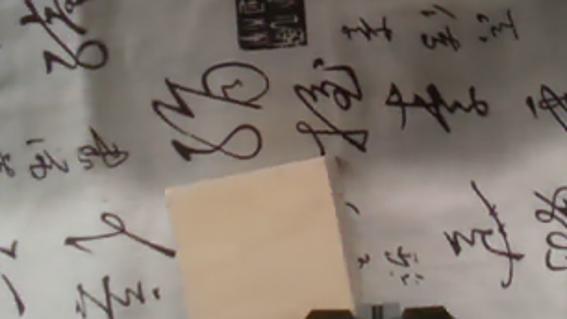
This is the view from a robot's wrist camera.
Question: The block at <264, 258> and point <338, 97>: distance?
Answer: About 8.7 centimetres

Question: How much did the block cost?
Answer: Can't tell from the photo

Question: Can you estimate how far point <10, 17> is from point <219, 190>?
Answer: About 13.7 centimetres

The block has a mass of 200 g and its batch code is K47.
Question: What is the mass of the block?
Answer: 200 g

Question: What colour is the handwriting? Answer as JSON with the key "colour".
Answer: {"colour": "black"}

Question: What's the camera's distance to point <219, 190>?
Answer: About 32.1 centimetres

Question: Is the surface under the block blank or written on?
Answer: Written on

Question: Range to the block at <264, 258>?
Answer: About 31.8 centimetres

